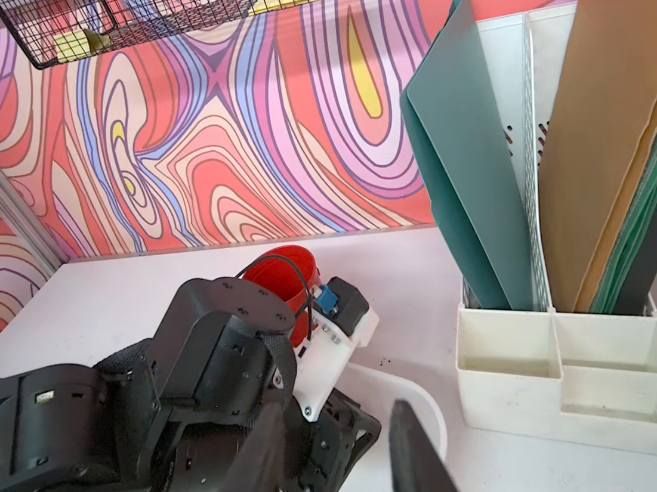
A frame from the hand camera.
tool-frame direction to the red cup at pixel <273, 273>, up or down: Down.
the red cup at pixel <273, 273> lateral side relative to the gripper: Left.
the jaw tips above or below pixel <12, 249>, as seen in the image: Below.
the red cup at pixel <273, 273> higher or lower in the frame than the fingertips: Higher.
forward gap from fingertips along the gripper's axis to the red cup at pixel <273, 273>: 36.0cm.
